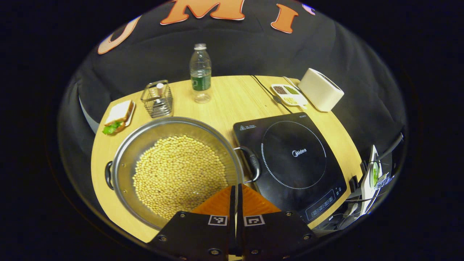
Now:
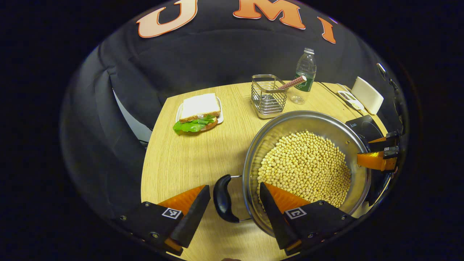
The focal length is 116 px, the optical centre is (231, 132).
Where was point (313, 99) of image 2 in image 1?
[225, 96]
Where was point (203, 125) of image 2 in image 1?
[115, 129]
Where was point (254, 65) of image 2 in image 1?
[179, 66]
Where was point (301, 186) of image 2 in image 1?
[152, 181]
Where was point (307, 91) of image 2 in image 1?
[204, 90]
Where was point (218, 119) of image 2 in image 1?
[126, 123]
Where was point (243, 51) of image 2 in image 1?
[167, 54]
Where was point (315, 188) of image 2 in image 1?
[165, 187]
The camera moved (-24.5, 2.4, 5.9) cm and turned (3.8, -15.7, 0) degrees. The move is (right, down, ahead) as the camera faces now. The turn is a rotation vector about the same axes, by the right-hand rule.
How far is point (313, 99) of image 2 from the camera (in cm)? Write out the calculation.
In image 1: (225, 96)
Lens distortion: too large to triangulate
Depth ~ 37.9 cm
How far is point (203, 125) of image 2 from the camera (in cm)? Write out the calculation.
In image 1: (115, 129)
Lens distortion: too large to triangulate
Depth ~ 27.6 cm
